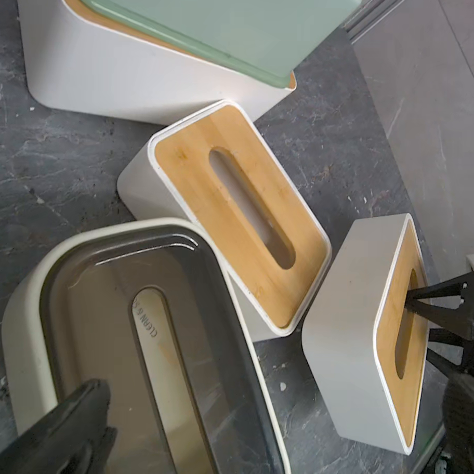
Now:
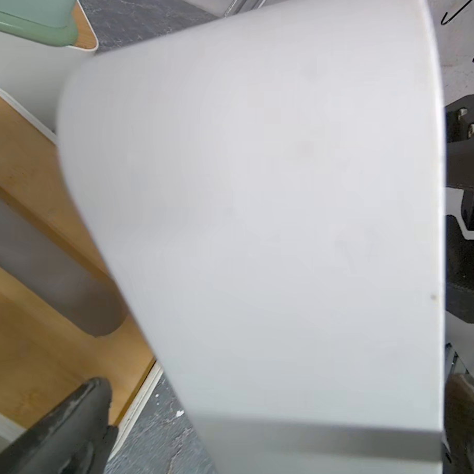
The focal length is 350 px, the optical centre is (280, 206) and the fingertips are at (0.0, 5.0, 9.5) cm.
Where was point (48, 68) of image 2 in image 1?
[271, 99]
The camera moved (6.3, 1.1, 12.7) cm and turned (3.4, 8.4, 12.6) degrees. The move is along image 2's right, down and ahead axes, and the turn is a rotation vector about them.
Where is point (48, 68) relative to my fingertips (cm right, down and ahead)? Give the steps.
In image 1: (271, 99)
Lens distortion: small
Without the rotation = (271, 99) rotated by (-3.4, -8.4, -12.6) degrees = (199, 130)
Disparity in x = 199 - 48 = 151 px
Pixels from centre = 199 - 280 = -81 px
Depth = (focal length * move right - pixels from centre * move ahead) / disparity = (350 * 6.3 - (-81) * 12.7) / 151 = (2205 - (-1028.7)) / 151 = 3233.7 / 151 = 21.4 cm
Right of the camera: about -14.2 cm
Down from the camera: about -7.9 cm
Offset = (right, down, depth) - fingertips = (-14.2, -7.9, 21.4) - (0.0, 5.0, 9.5) = (-14.2, -12.9, 11.9) cm
Between the fingers? no
